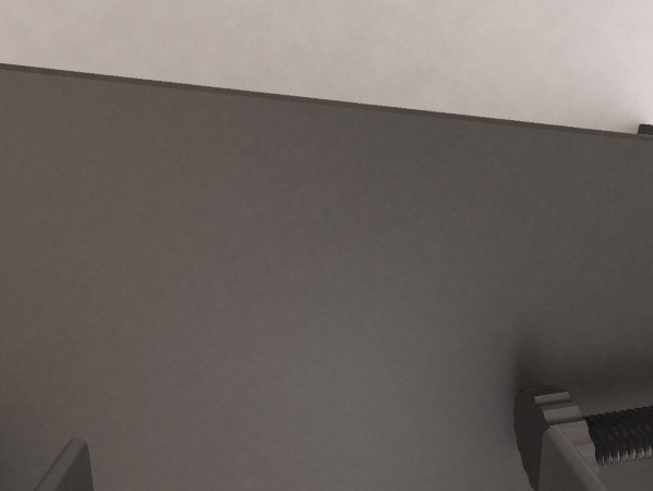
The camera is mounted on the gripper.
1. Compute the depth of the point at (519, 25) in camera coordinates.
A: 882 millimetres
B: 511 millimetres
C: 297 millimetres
A
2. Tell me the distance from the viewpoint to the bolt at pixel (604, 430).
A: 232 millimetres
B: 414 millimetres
A
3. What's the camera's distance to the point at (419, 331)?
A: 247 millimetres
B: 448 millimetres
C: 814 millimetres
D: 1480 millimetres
A
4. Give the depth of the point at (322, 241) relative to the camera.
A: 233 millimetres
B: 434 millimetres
A
